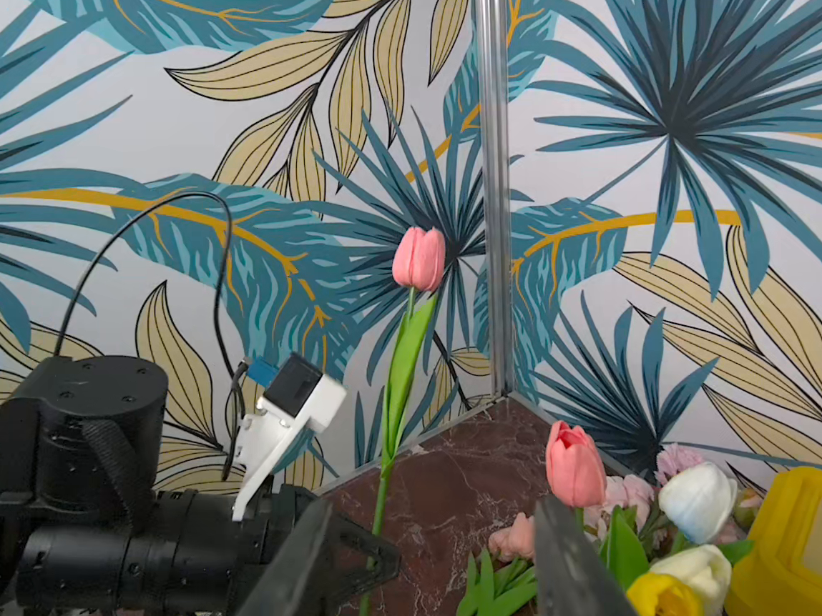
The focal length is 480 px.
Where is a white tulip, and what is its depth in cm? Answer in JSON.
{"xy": [698, 567], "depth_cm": 24.3}
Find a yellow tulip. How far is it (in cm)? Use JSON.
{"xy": [665, 603], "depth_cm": 21.9}
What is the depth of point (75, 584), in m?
0.251
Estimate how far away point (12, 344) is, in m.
0.536
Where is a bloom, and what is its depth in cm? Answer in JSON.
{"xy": [417, 266], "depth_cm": 33.0}
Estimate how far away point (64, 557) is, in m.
0.251
